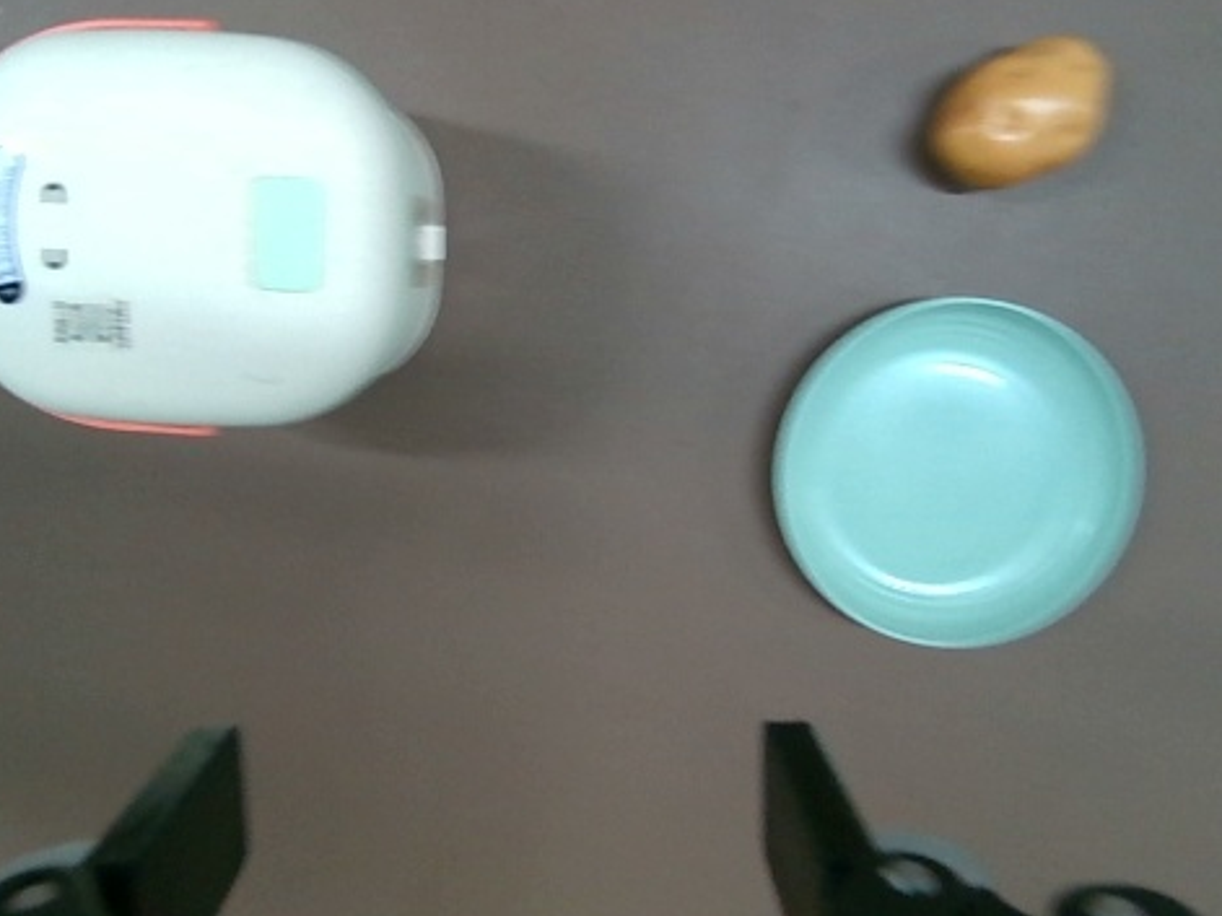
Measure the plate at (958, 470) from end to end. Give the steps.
Actual size ≈ 21.0 cm
Endpoints: (771, 472), (1145, 472)
Size in pixels = 1145 - 771 = 374 px
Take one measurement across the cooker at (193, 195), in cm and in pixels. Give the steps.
Actual size ≈ 16.6 cm
Endpoints: (193, 24), (193, 429)
Size in pixels = 429 - 24 = 405 px
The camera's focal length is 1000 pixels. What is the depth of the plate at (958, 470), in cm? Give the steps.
Depth = focal length × actual size / size in pixels = 1000 × 21.0 / 374 = 56.1 cm
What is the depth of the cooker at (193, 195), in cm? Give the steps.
Depth = focal length × actual size / size in pixels = 1000 × 16.6 / 405 = 41.0 cm
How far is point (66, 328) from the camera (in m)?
0.40
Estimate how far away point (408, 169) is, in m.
0.45
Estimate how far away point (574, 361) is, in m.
0.58
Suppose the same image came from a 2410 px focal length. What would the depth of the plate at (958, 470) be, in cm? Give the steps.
Depth = focal length × actual size / size in pixels = 2410 × 21.0 / 374 = 135.3 cm
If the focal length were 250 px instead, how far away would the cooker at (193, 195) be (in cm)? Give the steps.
Depth = focal length × actual size / size in pixels = 250 × 16.6 / 405 = 10.2 cm
